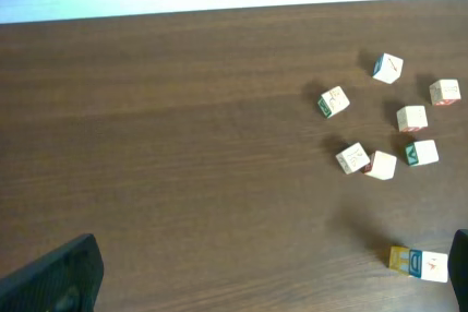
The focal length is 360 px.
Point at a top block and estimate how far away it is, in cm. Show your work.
Position in the image: (390, 64)
Opposite edges: (375, 64), (401, 73)
Size in pixels = sqrt((401 - 375)^2 + (73 - 64)^2) = 28 px
Actual size: about 3.9 cm
Distance = focal length * actual size / size in pixels = 360 * 3.9 / 28 = 50.1 cm
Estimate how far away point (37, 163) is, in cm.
44.9
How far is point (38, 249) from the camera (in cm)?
42.3
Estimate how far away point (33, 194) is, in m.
0.439
